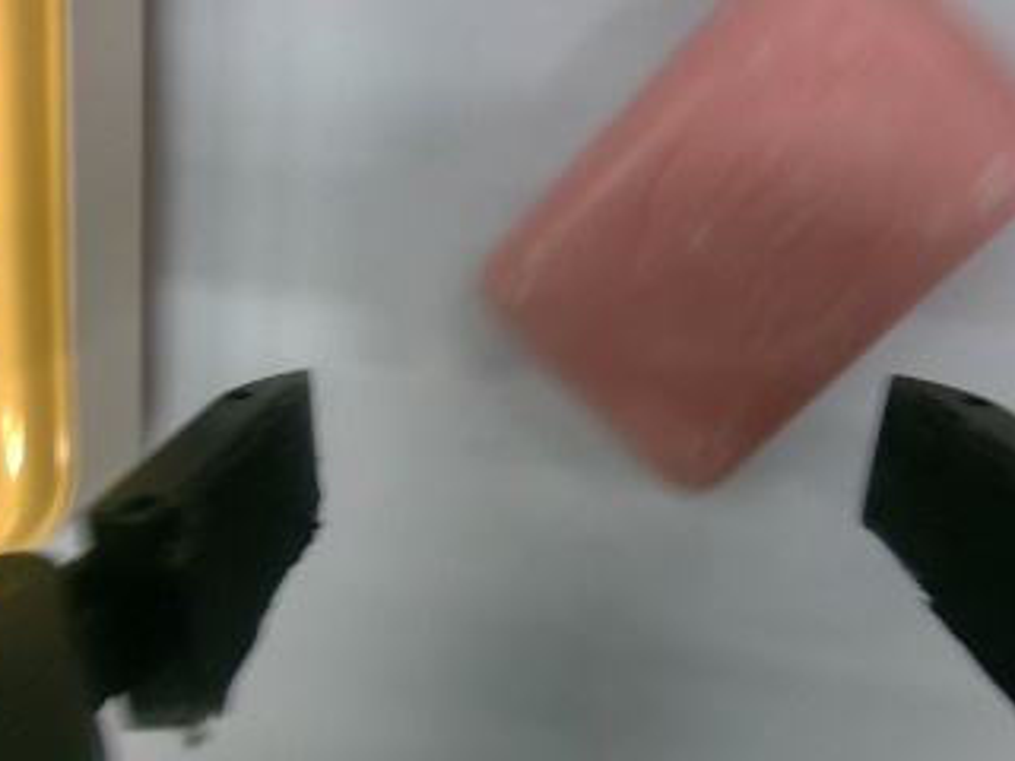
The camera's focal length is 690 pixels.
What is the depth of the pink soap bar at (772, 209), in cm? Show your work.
Actual size ≈ 5.0 cm
Endpoints: (650, 81), (887, 329)
Size in pixels = √((887 − 650)² + (329 − 81)²) = 343 px
Depth = focal length × actual size / size in pixels = 690 × 5.0 / 343 = 10.1 cm
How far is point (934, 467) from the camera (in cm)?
8.2
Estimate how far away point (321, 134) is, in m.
0.131
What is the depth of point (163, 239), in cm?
13.9
